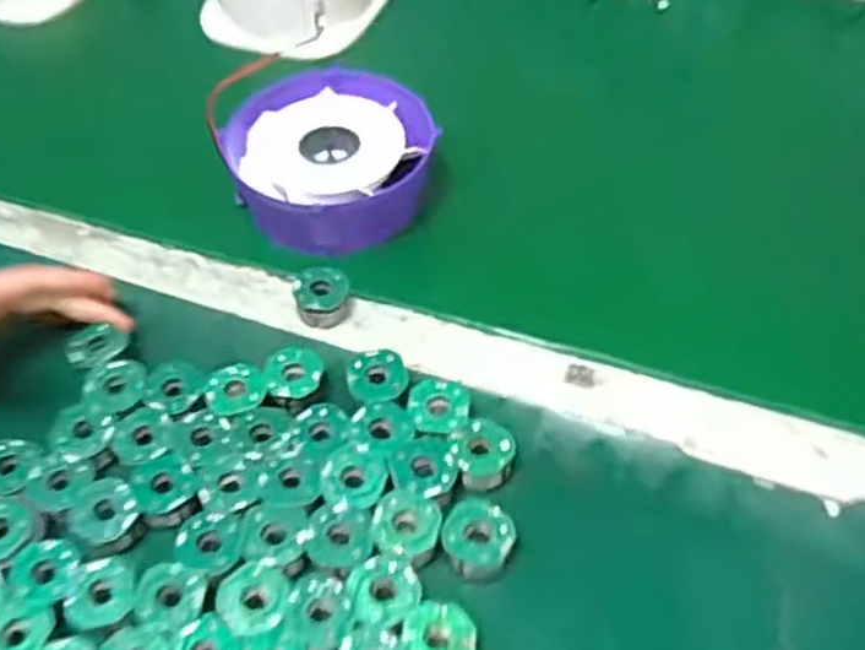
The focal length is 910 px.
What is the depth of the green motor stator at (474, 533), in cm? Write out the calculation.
Opposite edges: (479, 497), (479, 580)
True size ≈ 3.8 cm
Size in the image = 580 − 497 = 83 px
Depth = focal length × true size / size in the image = 910 × 3.8 / 83 = 41.7 cm
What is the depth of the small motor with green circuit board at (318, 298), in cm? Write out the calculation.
Opposite edges: (322, 266), (322, 329)
True size ≈ 3.6 cm
Size in the image = 329 − 266 = 63 px
Depth = focal length × true size / size in the image = 910 × 3.6 / 63 = 52.0 cm
